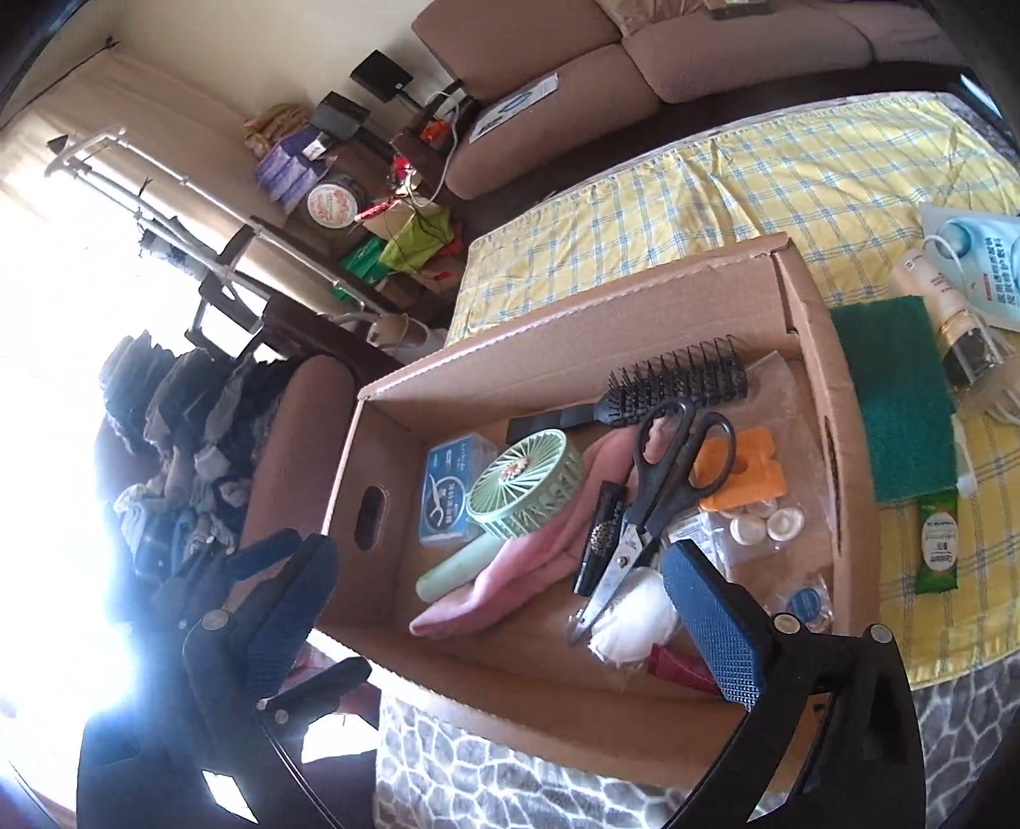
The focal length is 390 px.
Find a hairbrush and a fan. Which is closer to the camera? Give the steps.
Hairbrush: pixel (706, 372), depth ≈ 21.0 cm
Fan: pixel (518, 493), depth ≈ 23.2 cm
Compare the depths: 21.0 < 23.2
Answer: hairbrush
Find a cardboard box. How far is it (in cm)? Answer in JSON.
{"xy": [511, 683], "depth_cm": 20.3}
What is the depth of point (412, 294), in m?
1.538
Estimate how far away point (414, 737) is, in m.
0.259
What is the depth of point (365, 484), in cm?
34.2
